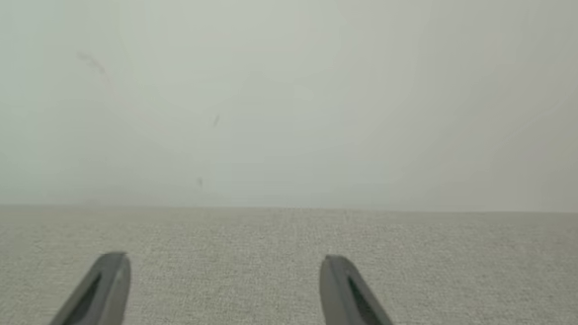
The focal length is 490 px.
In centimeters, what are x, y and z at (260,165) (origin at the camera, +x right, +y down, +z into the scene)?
(-4.3, 0.5, 70.3)

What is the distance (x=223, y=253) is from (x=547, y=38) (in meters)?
0.50

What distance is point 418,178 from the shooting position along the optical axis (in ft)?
2.35

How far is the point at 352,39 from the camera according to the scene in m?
0.63

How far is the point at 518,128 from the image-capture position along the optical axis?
68.2 cm

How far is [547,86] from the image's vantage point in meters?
0.66

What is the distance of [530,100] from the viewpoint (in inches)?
26.19

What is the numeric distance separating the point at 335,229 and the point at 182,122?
0.34m

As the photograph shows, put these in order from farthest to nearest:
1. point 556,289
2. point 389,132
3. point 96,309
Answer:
point 389,132, point 556,289, point 96,309

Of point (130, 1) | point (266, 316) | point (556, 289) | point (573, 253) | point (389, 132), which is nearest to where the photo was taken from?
point (266, 316)

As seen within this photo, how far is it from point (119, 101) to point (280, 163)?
242mm

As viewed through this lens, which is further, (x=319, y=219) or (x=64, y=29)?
(x=64, y=29)

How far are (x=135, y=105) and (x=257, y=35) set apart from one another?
0.19 metres

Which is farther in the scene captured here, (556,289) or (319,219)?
(319,219)

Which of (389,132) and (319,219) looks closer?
(319,219)

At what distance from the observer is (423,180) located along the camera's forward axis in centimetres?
71.6

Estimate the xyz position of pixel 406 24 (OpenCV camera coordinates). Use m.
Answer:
(0.139, -0.166, 0.620)

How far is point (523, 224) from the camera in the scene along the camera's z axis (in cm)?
44.0

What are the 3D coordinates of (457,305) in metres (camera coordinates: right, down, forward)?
(0.108, 0.093, 0.323)

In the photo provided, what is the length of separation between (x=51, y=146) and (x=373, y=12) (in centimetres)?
48.3

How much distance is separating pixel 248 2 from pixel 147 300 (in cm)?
41.6

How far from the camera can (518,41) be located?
0.63 m

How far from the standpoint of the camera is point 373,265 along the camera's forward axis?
0.36 meters
